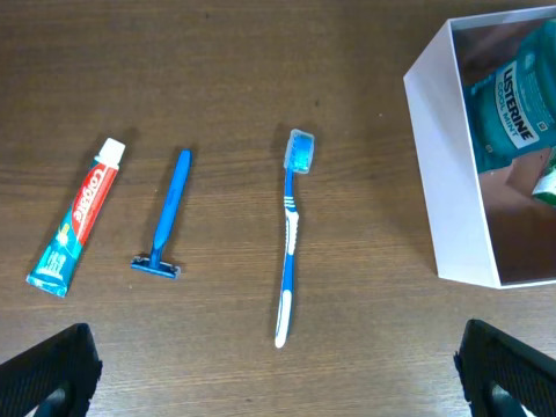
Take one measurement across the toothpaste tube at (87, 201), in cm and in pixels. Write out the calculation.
Real span ≈ 14.1 cm
Edge pixels: (44, 290), (117, 143)
Apparent span = √((117 - 44)² + (290 - 143)²) = 164 px
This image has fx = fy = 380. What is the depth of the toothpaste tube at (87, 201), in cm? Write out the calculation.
Distance = focal length × real span / apparent span = 380 × 14.1 / 164 = 32.7 cm
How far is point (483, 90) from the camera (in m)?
0.281
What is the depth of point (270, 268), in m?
0.336
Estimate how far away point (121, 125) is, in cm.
34.8
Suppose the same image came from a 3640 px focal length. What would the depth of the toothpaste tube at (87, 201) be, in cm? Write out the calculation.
Distance = focal length × real span / apparent span = 3640 × 14.1 / 164 = 313.0 cm
